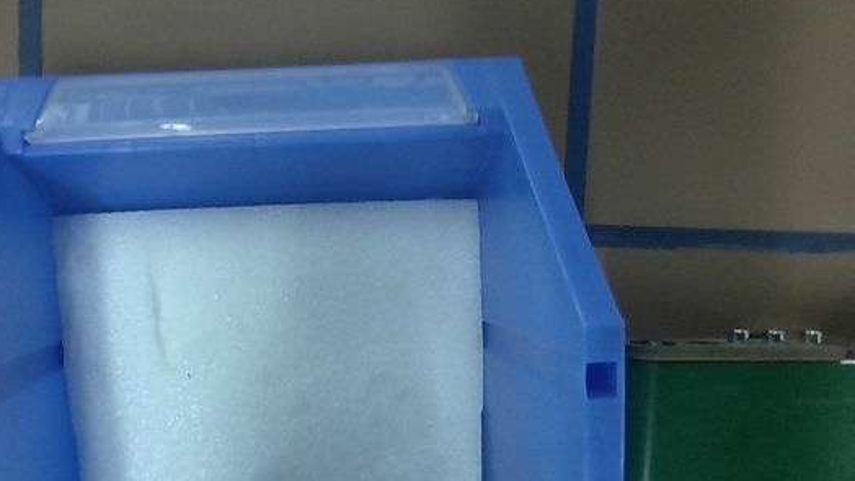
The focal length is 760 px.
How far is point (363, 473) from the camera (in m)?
0.32
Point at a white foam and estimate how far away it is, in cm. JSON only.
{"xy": [261, 353], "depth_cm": 31.0}
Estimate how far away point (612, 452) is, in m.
0.21
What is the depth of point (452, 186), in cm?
30.2
